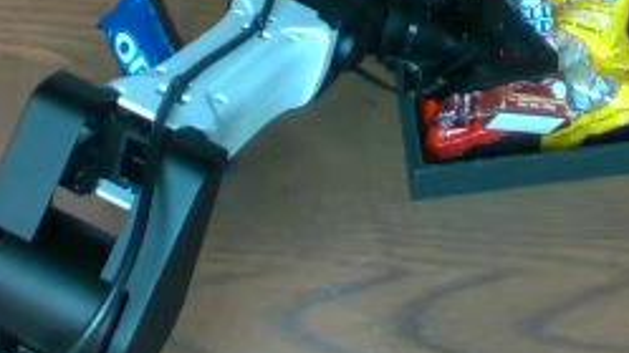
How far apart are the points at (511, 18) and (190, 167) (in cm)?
38.6
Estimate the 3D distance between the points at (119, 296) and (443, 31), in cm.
35.2
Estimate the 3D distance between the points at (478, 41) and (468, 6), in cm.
3.2
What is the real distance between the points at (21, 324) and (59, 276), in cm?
2.9
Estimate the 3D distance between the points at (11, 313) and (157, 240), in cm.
7.9
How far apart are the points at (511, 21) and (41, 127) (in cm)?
41.3
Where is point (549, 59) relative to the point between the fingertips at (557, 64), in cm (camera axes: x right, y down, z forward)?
-0.7, -0.3, -1.0
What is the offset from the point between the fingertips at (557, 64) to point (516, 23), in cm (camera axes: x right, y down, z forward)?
-3.4, -2.8, -2.6
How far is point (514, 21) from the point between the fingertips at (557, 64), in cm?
5.4
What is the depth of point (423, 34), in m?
0.789
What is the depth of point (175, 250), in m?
0.511
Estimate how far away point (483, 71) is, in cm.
80.3
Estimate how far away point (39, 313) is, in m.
0.518
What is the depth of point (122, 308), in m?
0.510
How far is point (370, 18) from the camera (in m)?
0.726
